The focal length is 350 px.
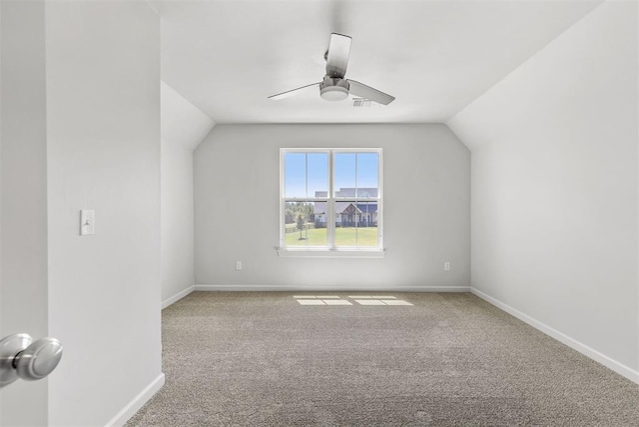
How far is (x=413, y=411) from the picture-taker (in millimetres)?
2080

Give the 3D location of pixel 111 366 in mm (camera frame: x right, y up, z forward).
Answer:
(-1101, -808, 1846)

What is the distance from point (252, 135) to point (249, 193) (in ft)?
2.83

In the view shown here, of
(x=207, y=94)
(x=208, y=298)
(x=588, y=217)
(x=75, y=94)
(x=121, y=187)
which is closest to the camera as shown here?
(x=75, y=94)

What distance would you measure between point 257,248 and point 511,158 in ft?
11.6

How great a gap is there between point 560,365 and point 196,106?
14.7 ft

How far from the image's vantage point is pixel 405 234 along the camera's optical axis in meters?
5.16

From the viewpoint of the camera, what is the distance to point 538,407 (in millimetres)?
2115

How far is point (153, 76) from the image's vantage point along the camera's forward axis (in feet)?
7.34

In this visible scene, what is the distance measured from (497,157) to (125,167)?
13.4 ft

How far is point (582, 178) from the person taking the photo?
290cm

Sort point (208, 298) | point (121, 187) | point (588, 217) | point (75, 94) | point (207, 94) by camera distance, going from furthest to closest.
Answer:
point (208, 298) → point (207, 94) → point (588, 217) → point (121, 187) → point (75, 94)

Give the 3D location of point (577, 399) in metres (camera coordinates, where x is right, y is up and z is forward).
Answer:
(1.63, -1.17, 2.20)

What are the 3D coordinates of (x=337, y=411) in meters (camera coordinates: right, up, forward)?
(0.11, -1.18, 2.08)

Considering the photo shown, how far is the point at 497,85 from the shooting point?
3.54 metres

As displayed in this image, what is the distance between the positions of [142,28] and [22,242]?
216cm

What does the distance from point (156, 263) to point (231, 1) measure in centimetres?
174

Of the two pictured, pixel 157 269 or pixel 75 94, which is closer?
pixel 75 94

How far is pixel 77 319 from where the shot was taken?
1608mm

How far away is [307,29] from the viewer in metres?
2.48

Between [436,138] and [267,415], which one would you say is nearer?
[267,415]

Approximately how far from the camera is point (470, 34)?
101 inches
